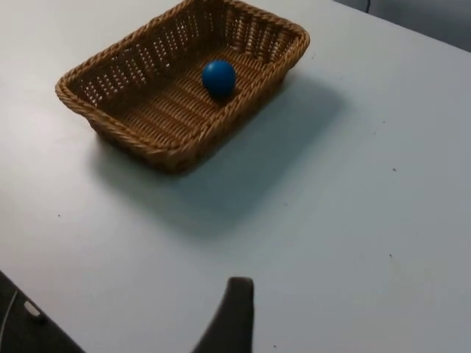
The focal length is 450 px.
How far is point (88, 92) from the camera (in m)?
0.552
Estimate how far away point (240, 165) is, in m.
0.532
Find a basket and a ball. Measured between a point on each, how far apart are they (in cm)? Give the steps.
Basket: at (117, 126), depth ≈ 47.6 cm
Ball: at (218, 78), depth ≈ 56.9 cm
Difference in the image plane ≈ 12.7 cm
Depth difference = 56.9 − 47.6 = 9.3 cm
Straight-line distance = √(difference in the image plane² + depth difference²) = √(12.7² + 9.3²) = 15.7 cm
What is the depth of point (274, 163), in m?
0.536
